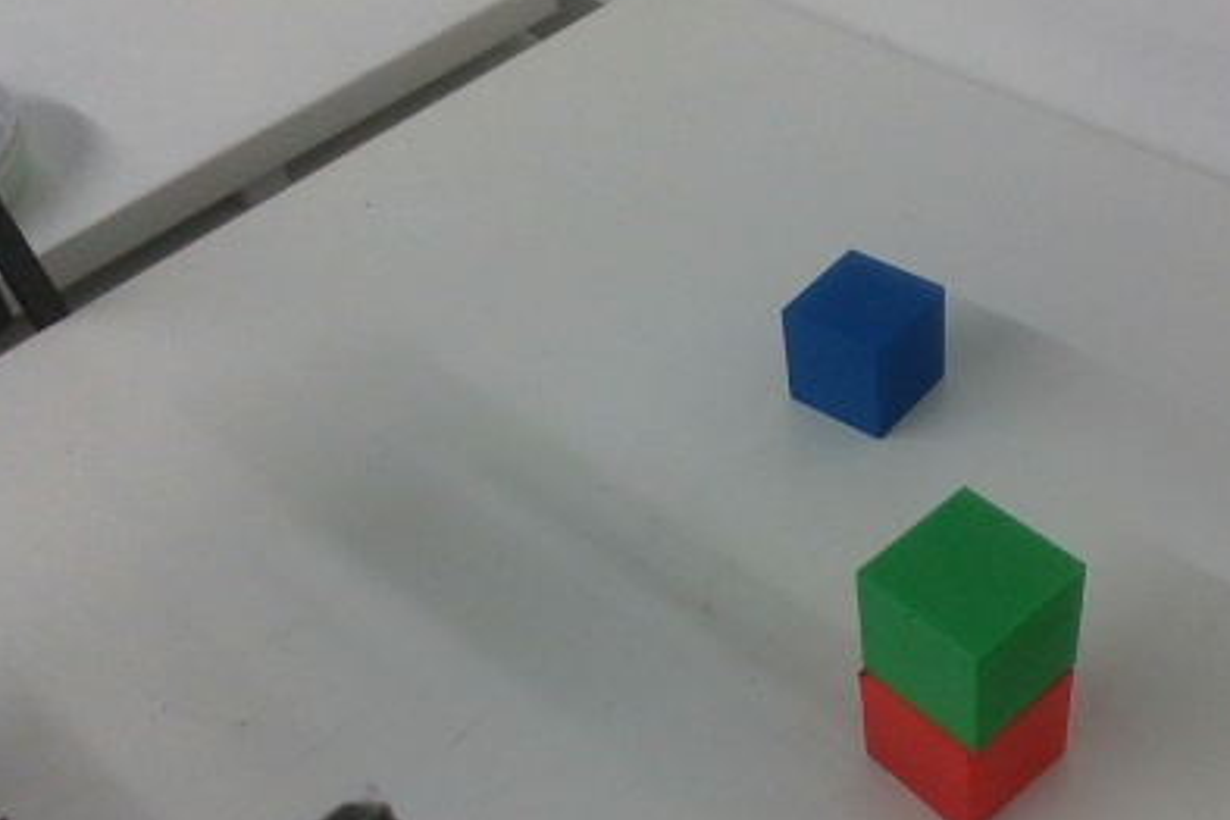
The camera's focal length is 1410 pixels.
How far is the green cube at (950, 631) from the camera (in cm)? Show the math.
Real span ~ 6.8 cm
Edge pixels: (894, 689), (1044, 538)
Span in pixels = sqrt((1044 - 894)**2 + (689 - 538)**2) = 213 px
Depth = focal length * real span / span in pixels = 1410 * 6.8 / 213 = 45.0 cm
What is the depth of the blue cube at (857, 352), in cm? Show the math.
Real span ~ 6.7 cm
Edge pixels: (829, 415), (896, 270)
Span in pixels = sqrt((896 - 829)**2 + (415 - 270)**2) = 160 px
Depth = focal length * real span / span in pixels = 1410 * 6.7 / 160 = 59.0 cm
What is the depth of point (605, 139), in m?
0.765
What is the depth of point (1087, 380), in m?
0.619
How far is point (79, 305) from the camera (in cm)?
76.3
